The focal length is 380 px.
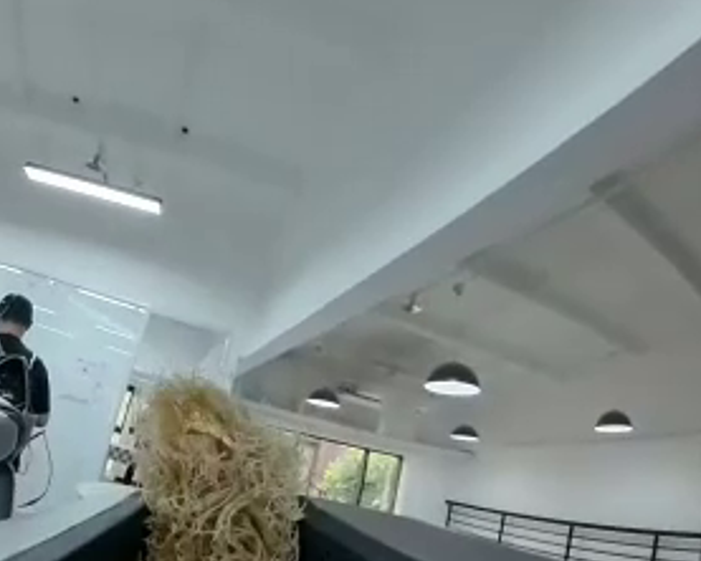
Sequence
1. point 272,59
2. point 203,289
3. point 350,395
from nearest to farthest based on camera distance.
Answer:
point 272,59
point 203,289
point 350,395

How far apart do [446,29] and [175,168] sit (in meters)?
2.753

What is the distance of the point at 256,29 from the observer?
7.812 feet

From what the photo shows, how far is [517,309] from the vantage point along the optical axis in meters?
5.189

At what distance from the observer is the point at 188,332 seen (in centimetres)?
382.4

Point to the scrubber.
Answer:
(216, 544)

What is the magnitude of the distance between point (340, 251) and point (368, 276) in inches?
20.47

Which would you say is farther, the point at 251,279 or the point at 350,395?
the point at 350,395

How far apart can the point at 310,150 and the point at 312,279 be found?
4.123 ft

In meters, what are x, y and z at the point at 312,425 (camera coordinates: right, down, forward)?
(-0.592, 2.585, 6.599)

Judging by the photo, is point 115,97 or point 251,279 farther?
point 251,279

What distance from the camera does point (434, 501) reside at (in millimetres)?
7774

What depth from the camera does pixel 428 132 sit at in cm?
185.9

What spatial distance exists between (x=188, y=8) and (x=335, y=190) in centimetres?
166.2

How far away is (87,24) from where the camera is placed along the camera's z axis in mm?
2169

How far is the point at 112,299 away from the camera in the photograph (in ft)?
11.269

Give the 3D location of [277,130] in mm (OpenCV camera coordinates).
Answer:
(-568, -1281, 3146)

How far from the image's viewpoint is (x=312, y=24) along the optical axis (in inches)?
93.00
